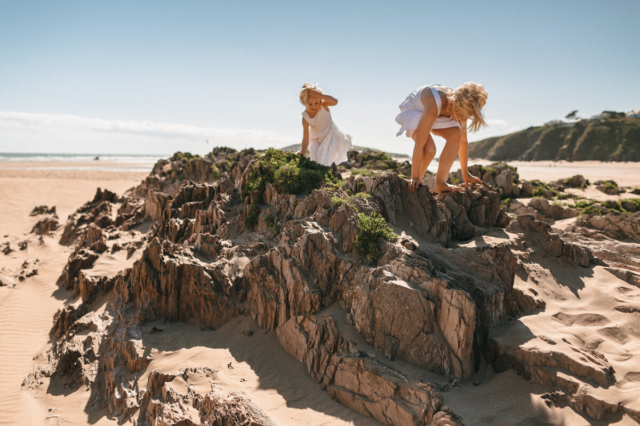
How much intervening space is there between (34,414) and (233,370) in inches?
150

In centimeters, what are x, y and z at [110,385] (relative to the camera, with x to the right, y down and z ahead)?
(-377, 311, 648)

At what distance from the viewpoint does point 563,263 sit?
6816 mm

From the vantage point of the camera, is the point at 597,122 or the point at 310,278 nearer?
the point at 310,278

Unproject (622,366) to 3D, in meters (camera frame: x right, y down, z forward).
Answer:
(3.81, 1.94, 4.54)

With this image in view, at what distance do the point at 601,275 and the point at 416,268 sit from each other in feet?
12.5

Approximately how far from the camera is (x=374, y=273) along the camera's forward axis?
5.75 meters

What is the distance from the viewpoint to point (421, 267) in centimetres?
556

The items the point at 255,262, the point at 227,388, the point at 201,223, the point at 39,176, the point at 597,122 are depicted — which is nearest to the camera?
the point at 227,388

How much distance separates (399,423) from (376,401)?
40 centimetres

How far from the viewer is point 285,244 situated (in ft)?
22.4

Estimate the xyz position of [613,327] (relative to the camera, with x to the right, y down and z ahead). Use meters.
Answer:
(4.24, 1.66, 5.20)

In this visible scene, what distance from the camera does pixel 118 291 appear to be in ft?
27.1

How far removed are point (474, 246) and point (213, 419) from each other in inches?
205

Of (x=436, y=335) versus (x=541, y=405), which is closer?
(x=541, y=405)

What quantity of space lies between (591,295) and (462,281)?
2.44 meters

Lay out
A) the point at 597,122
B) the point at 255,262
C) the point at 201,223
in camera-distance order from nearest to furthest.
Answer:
1. the point at 255,262
2. the point at 201,223
3. the point at 597,122

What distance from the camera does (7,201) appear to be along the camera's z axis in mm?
22266

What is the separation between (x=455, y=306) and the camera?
199 inches

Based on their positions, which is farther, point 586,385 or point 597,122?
point 597,122

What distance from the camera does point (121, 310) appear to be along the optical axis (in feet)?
25.1

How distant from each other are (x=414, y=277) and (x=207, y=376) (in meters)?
3.61

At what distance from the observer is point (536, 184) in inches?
621
